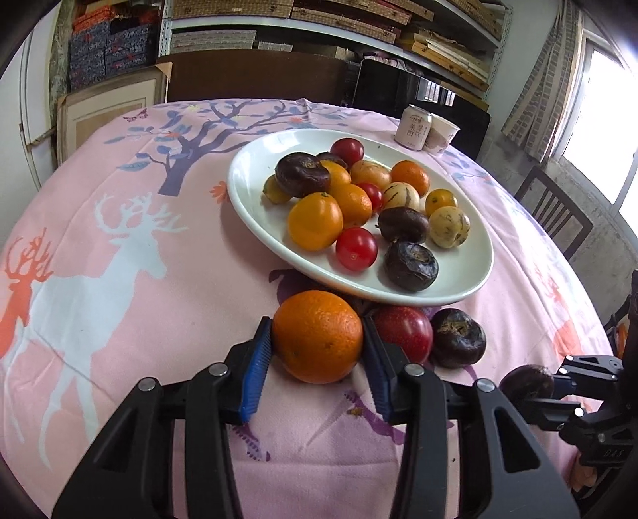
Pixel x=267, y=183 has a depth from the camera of 19 centimeters.
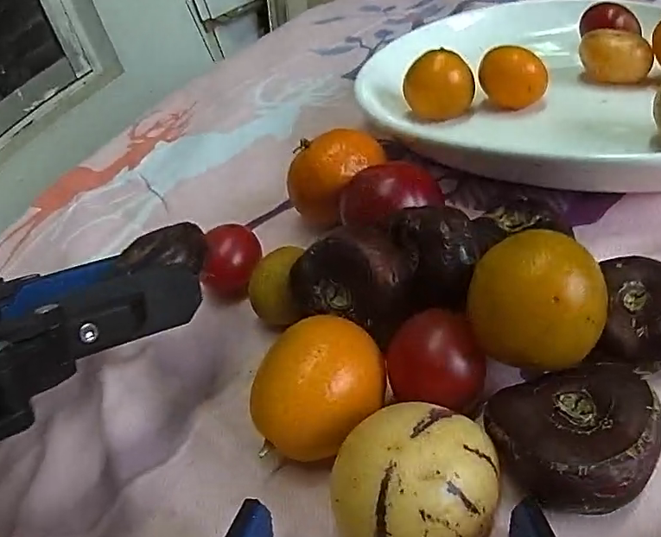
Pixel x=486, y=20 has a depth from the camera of 35 centimeters.
